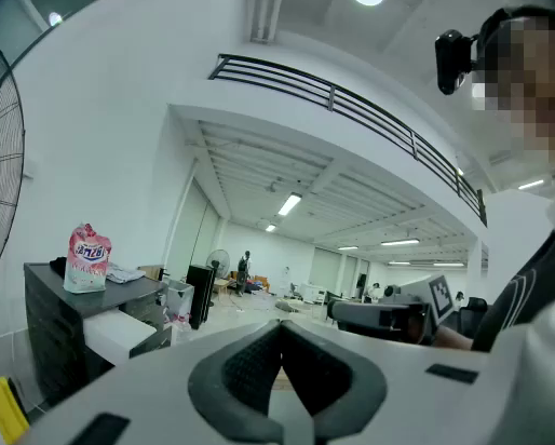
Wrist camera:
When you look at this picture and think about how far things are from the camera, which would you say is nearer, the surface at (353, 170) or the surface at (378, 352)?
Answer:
The surface at (378, 352) sits closer.
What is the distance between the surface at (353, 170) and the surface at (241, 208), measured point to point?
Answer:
Looks like 3.74 meters.
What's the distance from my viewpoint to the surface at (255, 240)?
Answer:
Somewhere near 5.96 meters.
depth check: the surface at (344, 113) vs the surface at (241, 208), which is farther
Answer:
I think the surface at (241, 208).
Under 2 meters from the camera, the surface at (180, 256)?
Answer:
No.
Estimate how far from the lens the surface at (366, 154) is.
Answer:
The camera is 1.73 meters from the surface at (366, 154).
